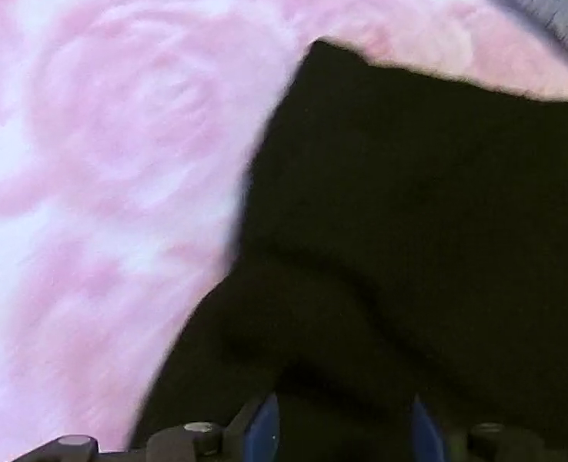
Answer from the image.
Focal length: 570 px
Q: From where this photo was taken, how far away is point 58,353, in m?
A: 0.176m.
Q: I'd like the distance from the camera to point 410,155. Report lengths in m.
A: Roughly 0.263m.
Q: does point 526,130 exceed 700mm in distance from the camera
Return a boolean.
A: False
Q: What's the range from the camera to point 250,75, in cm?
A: Point 250,75 sits about 27.0cm away.
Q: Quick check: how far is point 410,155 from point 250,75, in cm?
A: ~8.6cm
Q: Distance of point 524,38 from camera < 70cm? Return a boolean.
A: True
